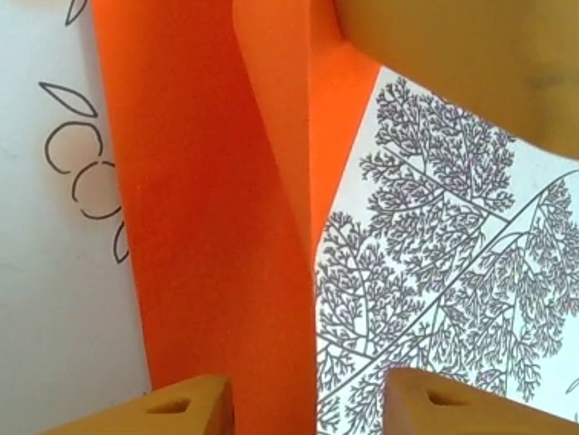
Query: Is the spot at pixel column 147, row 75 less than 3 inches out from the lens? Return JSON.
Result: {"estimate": false}
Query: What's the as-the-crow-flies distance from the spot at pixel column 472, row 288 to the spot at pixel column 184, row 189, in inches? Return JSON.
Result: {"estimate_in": 3.1}
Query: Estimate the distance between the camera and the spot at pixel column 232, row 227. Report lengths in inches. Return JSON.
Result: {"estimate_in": 4.2}
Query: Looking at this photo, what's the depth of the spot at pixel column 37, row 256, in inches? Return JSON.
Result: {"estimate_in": 3.6}
